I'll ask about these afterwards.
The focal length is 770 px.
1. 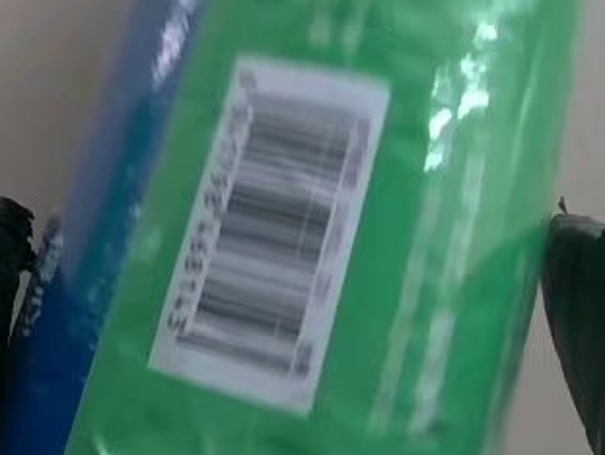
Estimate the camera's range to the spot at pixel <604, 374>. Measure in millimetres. 84
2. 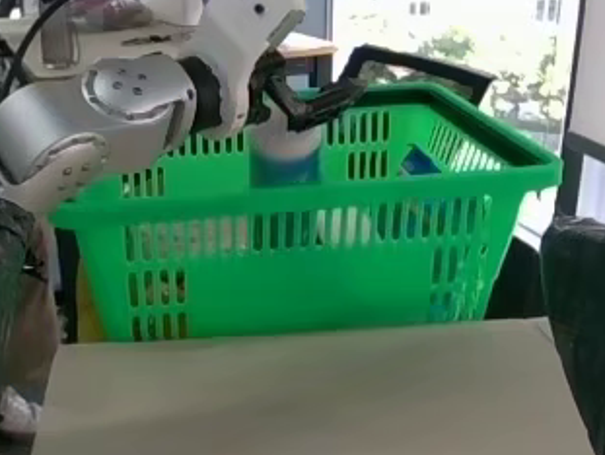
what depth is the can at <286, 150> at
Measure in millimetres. 637
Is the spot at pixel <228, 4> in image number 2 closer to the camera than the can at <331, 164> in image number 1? No
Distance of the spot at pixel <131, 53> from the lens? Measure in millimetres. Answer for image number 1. 75
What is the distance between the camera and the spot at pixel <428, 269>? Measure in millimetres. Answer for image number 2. 635
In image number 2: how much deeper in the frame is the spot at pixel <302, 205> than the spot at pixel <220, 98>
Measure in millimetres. 109
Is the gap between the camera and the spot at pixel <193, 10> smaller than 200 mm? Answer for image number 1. Yes
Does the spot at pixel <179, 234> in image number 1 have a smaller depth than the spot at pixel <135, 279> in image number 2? Yes
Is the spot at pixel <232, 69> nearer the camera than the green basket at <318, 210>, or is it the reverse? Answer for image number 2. spot at pixel <232, 69>
